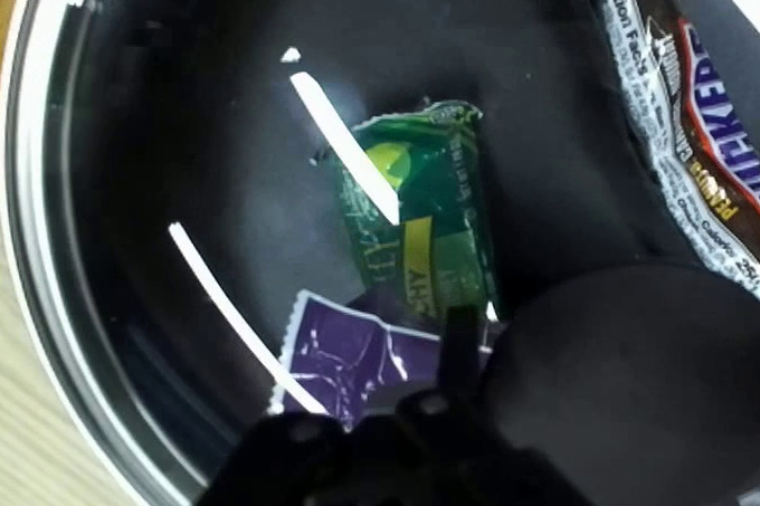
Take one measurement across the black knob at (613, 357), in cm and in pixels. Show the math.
Real size ≈ 4.9 cm
Opposite edges: (535, 298), (759, 467)
Apparent size = √((759 − 535)² + (467 − 298)²) = 281 px
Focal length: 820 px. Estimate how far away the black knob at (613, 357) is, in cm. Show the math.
Distance from the camera = focal length × real size / apparent size = 820 × 4.9 / 281 = 14.3 cm
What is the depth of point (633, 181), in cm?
25.9
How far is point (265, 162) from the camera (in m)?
0.257
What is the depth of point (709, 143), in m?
0.241
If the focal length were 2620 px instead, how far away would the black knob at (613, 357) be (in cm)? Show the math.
Distance from the camera = focal length × real size / apparent size = 2620 × 4.9 / 281 = 45.7 cm
